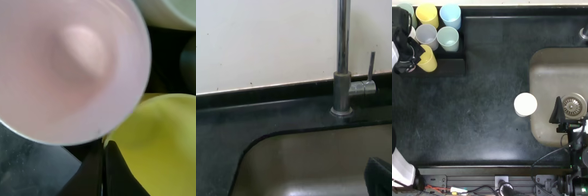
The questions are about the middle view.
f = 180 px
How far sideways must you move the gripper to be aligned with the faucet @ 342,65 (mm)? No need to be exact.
130 millimeters to the right.
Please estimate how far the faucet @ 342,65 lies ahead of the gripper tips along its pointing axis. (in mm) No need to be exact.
Around 299 millimeters.
